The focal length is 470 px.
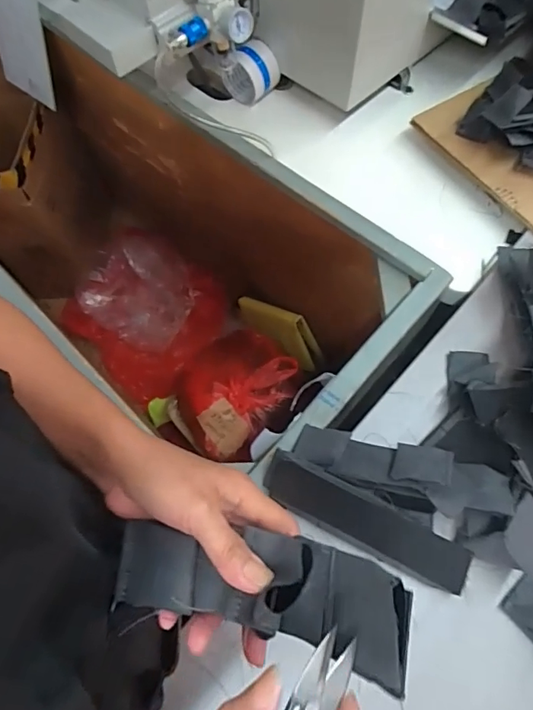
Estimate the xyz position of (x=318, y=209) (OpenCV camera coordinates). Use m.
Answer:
(0.074, -0.211, 0.649)

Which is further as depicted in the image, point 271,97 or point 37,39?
point 37,39

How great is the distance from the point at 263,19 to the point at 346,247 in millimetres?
429

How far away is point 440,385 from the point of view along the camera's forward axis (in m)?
0.55

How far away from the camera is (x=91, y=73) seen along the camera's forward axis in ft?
3.19

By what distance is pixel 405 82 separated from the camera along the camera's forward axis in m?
0.78

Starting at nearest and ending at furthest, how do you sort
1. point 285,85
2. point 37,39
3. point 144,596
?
point 144,596
point 285,85
point 37,39

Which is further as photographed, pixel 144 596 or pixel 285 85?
pixel 285 85

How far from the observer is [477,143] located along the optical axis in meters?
0.67

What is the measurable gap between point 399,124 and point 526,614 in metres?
0.65

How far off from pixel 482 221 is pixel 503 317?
20.4 centimetres

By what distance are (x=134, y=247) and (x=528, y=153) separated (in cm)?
116.9

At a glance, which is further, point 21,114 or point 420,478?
point 21,114

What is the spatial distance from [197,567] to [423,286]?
0.43 m

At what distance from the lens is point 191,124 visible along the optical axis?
2.418 ft

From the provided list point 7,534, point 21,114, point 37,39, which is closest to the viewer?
point 7,534

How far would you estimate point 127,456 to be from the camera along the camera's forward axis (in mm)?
290

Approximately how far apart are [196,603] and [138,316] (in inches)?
48.97

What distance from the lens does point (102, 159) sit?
52.72 inches

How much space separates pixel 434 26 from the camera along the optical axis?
730mm

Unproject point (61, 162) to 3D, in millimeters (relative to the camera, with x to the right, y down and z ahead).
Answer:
(-572, -542, 1242)

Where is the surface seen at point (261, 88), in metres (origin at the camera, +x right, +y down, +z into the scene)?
(-0.008, -0.478, 0.780)

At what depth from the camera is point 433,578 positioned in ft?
1.53
